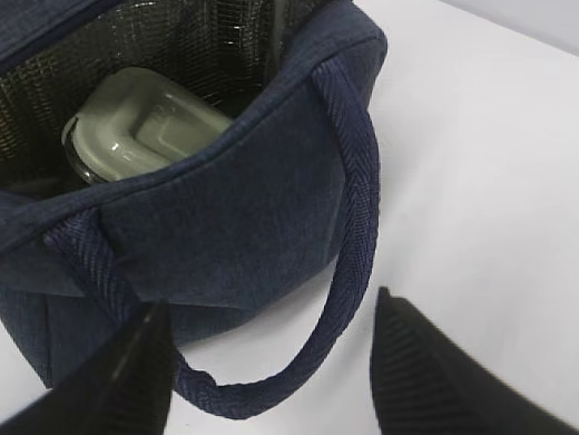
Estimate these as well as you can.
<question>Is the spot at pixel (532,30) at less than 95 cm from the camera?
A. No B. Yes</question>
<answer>B</answer>
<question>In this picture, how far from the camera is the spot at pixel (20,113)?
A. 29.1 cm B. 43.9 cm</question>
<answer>A</answer>
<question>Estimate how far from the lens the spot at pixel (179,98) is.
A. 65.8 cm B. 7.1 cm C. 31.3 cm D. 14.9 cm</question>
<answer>C</answer>
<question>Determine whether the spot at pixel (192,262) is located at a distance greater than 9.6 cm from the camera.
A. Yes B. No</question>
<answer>A</answer>
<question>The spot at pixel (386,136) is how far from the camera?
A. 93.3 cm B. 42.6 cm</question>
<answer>B</answer>
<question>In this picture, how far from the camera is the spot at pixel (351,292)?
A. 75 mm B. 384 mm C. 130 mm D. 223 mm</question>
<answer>D</answer>
